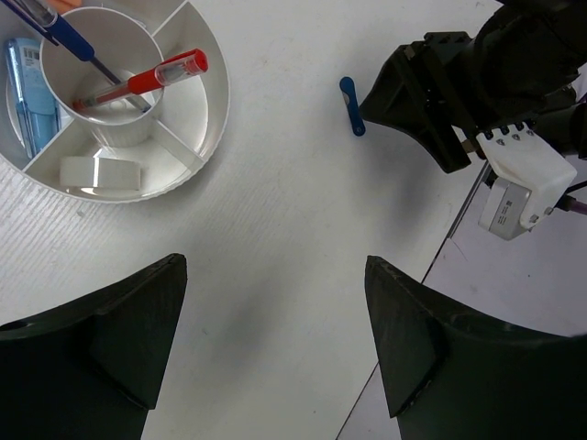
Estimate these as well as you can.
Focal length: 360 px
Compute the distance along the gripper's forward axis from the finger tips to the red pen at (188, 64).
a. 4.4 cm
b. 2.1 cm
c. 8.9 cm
c
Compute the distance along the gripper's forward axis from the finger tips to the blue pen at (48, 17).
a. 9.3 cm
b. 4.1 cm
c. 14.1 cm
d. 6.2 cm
a
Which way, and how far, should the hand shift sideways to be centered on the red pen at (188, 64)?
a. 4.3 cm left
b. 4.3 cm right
a
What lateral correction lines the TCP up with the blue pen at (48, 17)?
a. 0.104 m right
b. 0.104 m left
b
